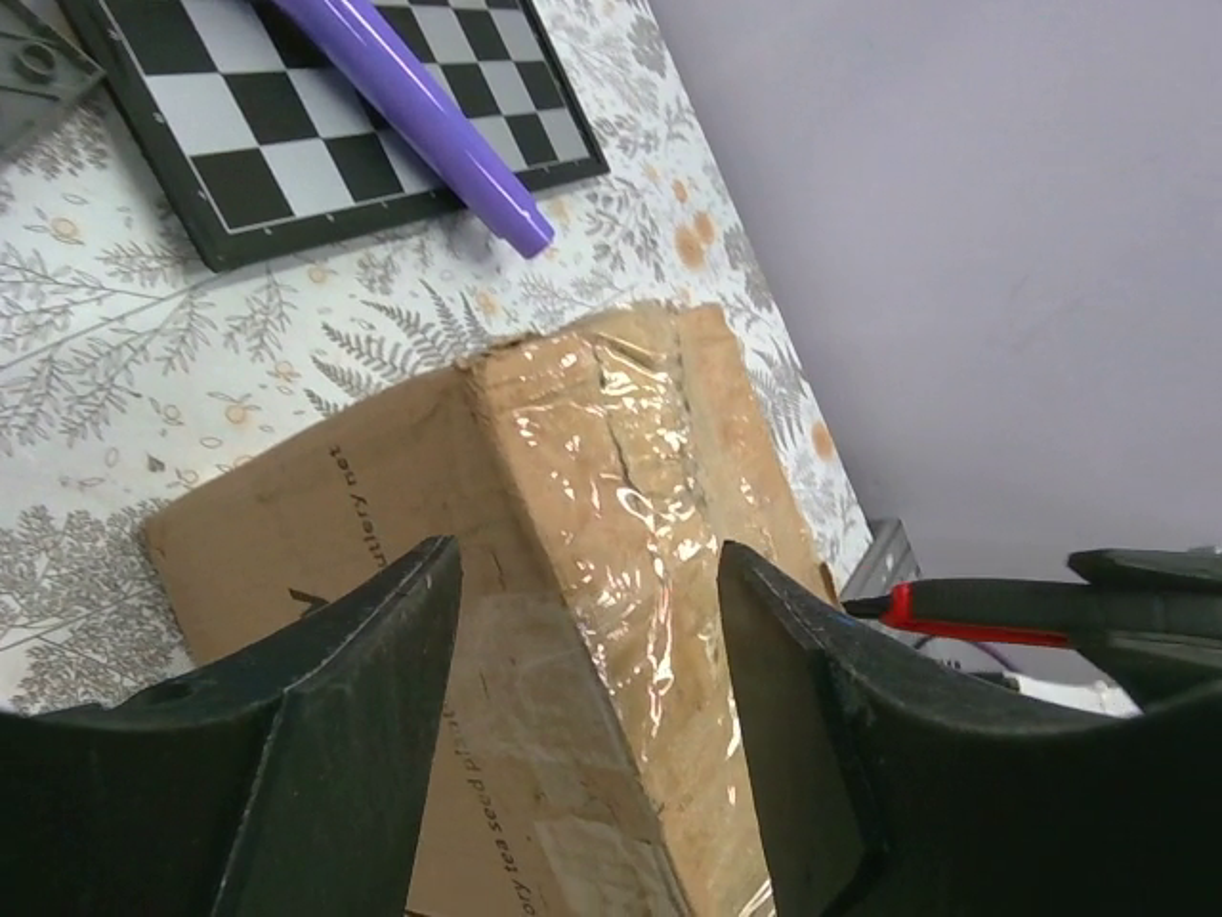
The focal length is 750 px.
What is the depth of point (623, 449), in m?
0.176
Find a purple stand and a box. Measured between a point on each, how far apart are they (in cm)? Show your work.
Purple stand: pixel (350, 29), depth ≈ 36.0 cm
Box: pixel (592, 457), depth ≈ 16.9 cm
Gap in the image plane ≈ 24.1 cm
Depth gap = 36.0 − 16.9 = 19.1 cm
Total distance = √(gap in the image plane² + depth gap²) = √(24.1² + 19.1²) = 30.8 cm
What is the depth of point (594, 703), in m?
0.160
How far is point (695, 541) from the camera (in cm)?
18.8
